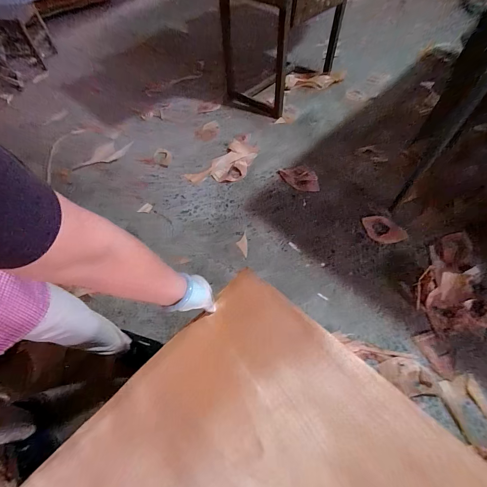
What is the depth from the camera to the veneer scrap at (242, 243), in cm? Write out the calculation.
Edges: (244, 232), (245, 258)
Actual span across the line of sight: about 11.0 cm
Span in pixels = sqrt((245 - 244)^2 + (258 - 232)^2) = 26 px
Focal length: about 260 px
Distance = focal length * actual span / span in pixels = 260 * 11.0 / 26 = 110.0 cm
